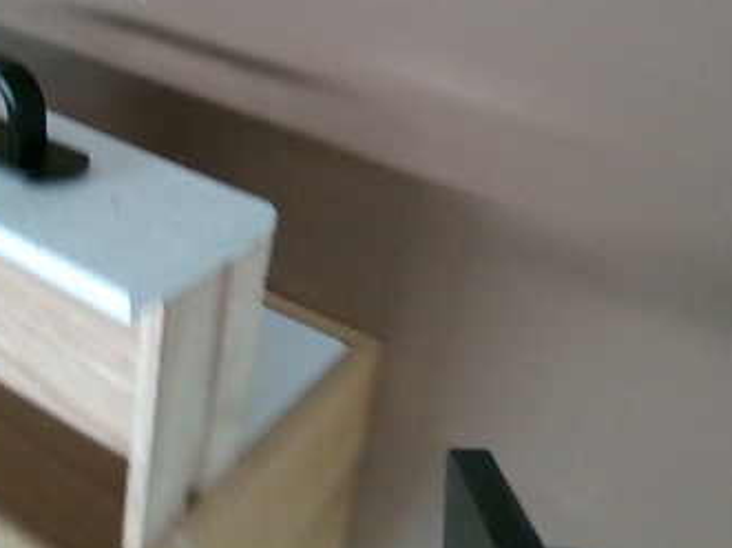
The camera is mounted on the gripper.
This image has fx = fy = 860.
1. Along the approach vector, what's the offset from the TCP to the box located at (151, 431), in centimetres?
around 10.9 cm
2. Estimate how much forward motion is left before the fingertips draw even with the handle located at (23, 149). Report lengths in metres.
around 0.141 m
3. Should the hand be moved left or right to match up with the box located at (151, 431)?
left
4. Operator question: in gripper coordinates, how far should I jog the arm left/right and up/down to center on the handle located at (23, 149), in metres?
left 0.070 m / up 0.045 m
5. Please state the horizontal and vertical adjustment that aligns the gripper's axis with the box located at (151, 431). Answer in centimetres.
left 2.3 cm / down 4.3 cm
